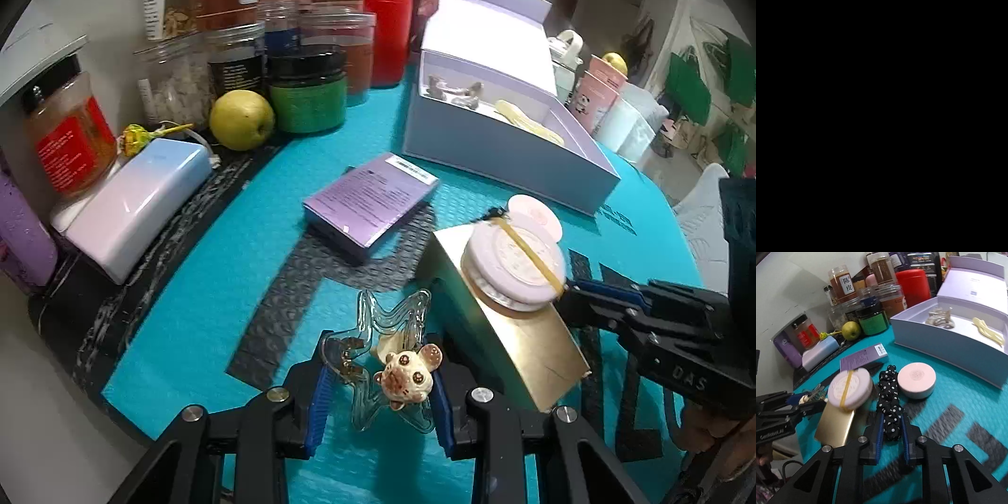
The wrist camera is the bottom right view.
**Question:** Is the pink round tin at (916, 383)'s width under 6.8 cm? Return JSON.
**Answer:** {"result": true}

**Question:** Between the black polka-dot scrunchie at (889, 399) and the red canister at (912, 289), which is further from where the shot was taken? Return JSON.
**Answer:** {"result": "red canister"}

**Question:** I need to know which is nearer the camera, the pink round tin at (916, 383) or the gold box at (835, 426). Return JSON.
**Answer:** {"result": "gold box"}

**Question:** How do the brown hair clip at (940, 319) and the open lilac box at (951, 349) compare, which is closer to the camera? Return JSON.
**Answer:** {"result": "open lilac box"}

